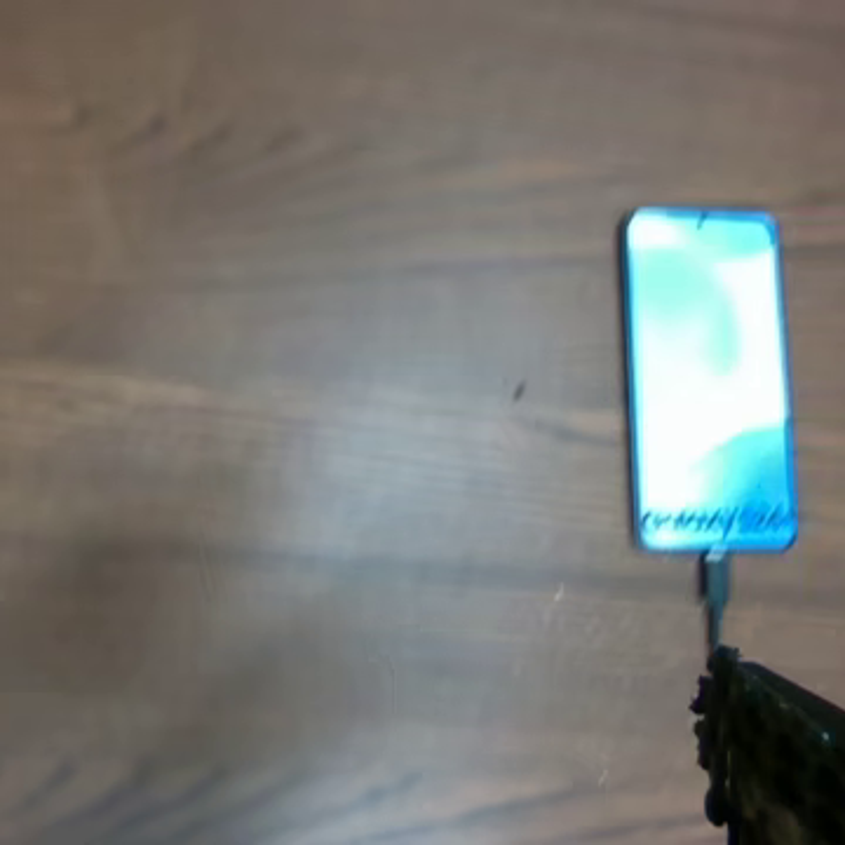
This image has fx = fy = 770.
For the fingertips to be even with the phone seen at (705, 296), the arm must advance 0.275 meters.
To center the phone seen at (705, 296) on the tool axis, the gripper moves 0.166 meters right and 0.030 meters down.
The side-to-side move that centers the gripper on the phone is 0.166 meters right.
